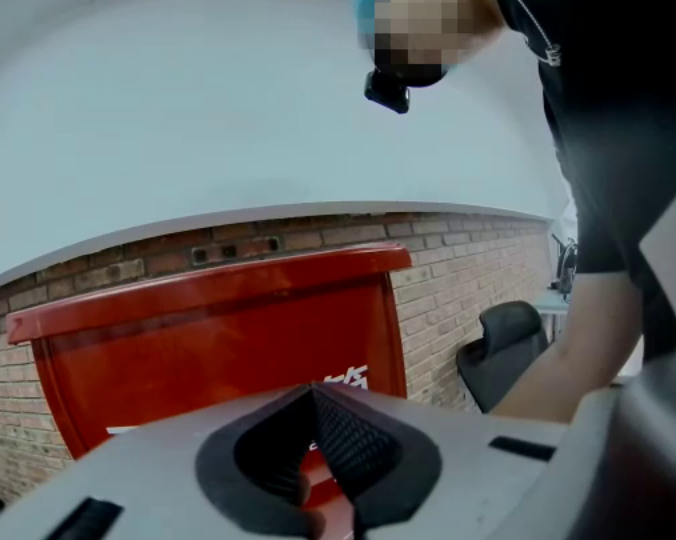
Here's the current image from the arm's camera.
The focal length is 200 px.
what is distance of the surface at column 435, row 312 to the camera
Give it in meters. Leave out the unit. 0.753
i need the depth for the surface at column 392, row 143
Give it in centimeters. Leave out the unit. 53.7
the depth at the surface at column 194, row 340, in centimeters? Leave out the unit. 10.4
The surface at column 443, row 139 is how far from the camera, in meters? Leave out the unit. 0.658
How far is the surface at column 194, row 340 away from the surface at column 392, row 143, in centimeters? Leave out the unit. 65.0
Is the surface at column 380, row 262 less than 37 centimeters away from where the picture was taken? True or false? true
